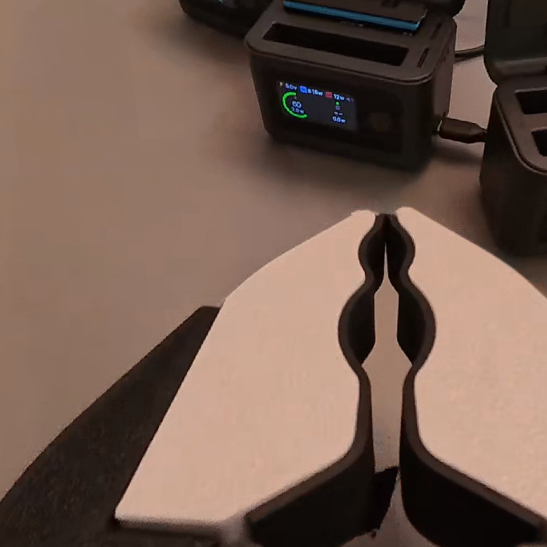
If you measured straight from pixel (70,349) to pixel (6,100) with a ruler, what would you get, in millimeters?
150 mm.
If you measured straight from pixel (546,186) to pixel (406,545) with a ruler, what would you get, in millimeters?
114 mm.
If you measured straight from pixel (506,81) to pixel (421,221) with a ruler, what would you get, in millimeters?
102 mm.
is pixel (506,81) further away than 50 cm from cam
Nope.
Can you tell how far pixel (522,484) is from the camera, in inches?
2.5 in.
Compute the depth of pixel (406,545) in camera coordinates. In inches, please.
6.2 in.
